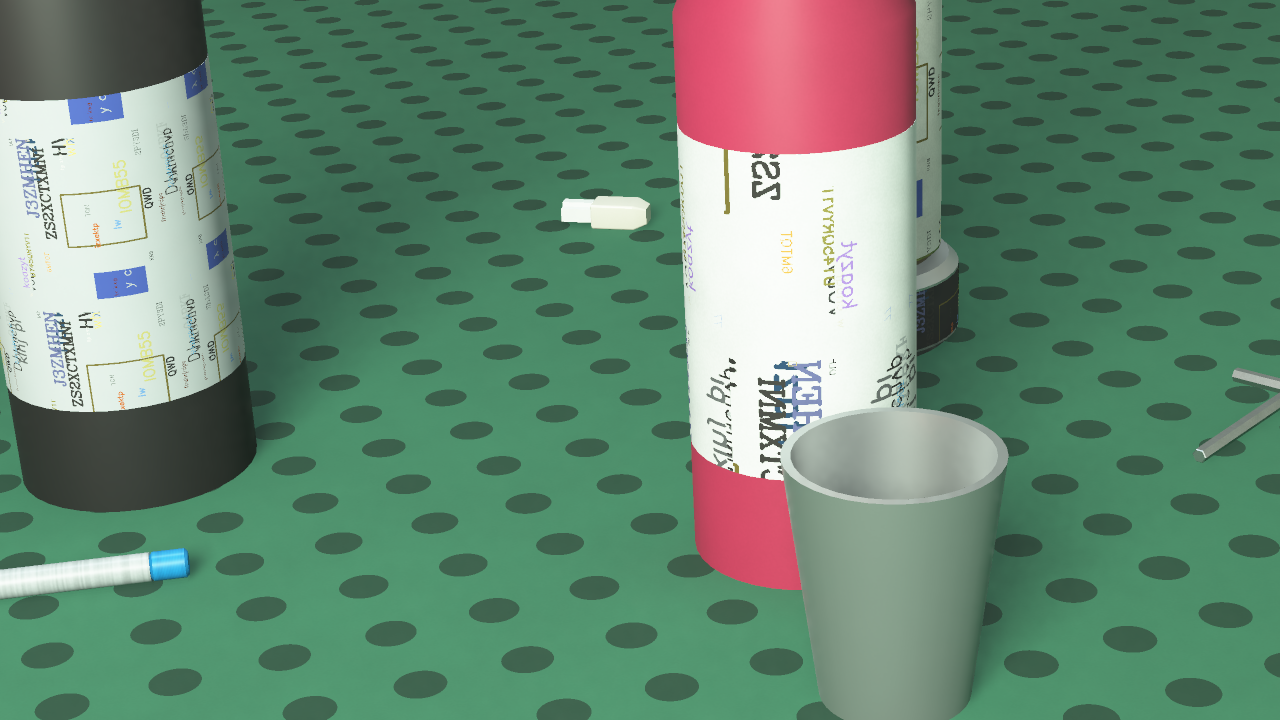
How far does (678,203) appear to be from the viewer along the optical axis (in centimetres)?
111.3

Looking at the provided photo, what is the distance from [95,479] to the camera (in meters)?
0.821

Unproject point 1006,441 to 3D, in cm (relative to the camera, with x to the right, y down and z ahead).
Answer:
(13.6, 3.0, 84.4)

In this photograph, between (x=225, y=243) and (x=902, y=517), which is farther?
(x=225, y=243)

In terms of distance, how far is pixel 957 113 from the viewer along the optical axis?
4.030ft

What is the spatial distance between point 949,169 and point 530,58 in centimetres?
33.3

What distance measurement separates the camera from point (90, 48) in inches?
29.97

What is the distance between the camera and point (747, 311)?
0.713 metres

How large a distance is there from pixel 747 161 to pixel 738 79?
0.026 m

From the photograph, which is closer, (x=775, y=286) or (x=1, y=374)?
(x=775, y=286)

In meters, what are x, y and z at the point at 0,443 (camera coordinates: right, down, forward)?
(-0.250, 0.033, 0.887)

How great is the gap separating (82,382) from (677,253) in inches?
12.94

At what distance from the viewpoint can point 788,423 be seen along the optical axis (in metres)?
0.724

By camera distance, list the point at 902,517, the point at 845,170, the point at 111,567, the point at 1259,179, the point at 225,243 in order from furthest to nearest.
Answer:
the point at 1259,179
the point at 225,243
the point at 111,567
the point at 845,170
the point at 902,517

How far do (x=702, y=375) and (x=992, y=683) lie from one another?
0.448 feet

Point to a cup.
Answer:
[894, 555]

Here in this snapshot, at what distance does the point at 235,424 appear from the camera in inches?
33.21

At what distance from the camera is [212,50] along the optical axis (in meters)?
1.429
